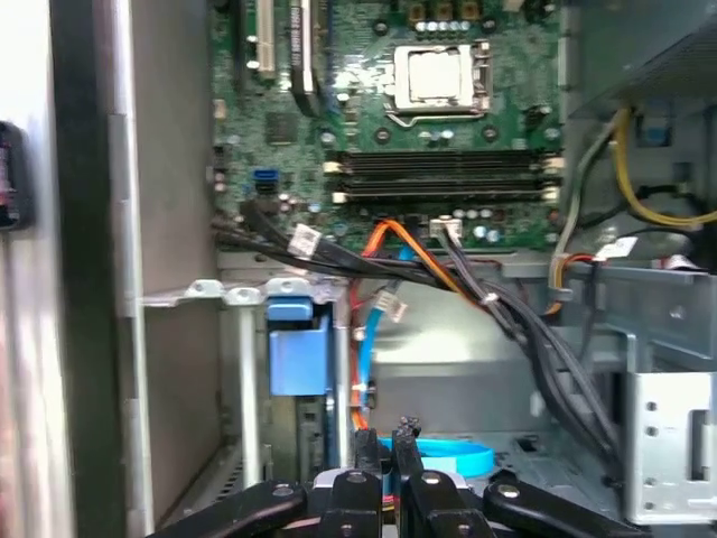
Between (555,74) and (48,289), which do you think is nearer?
(555,74)

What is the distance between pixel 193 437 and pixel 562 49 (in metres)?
0.36

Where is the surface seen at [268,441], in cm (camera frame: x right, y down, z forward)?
(-3.8, 7.0, 18.6)

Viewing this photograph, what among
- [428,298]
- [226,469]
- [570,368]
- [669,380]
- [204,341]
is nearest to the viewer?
[669,380]

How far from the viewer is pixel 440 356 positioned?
0.34 metres

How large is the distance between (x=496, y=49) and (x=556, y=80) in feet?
0.15

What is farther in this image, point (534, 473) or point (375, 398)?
point (375, 398)

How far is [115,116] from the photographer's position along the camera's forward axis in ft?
0.54

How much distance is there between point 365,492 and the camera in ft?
0.34

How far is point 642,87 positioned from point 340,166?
0.19 m

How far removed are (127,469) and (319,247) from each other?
13.7cm

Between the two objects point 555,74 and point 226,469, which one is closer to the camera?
point 226,469

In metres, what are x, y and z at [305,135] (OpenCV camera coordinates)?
(-0.038, -0.098, 0.312)

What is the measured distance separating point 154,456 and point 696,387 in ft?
0.79

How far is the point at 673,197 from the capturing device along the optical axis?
0.32 meters

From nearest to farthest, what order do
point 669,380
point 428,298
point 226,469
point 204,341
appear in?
point 669,380 → point 226,469 → point 204,341 → point 428,298

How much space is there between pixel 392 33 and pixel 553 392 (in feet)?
0.84

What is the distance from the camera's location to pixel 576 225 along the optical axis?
0.31 m

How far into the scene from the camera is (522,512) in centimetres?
10.1

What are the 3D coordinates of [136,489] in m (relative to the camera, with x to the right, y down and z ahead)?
(-0.087, 0.084, 0.172)

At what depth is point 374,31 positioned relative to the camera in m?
0.31

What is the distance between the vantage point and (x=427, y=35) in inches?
12.04

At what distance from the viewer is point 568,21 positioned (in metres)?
0.31
